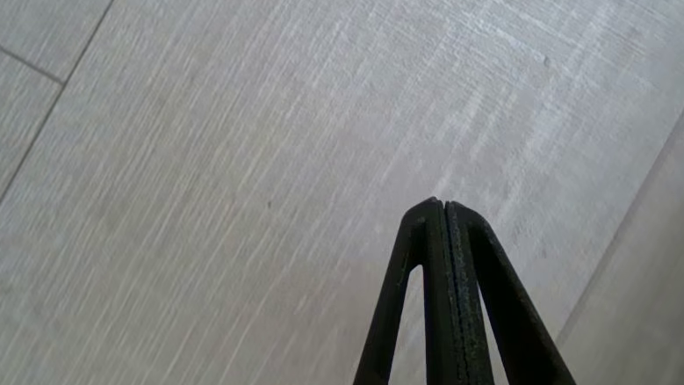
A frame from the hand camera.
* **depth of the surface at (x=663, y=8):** 201 mm
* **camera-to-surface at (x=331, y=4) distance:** 216 mm
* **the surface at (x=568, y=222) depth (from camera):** 201 mm
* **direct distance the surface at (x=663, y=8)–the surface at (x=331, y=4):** 119 mm
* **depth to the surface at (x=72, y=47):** 219 mm
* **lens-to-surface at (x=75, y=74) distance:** 221 mm
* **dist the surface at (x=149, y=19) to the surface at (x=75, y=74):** 34 mm
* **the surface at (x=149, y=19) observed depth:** 220 mm
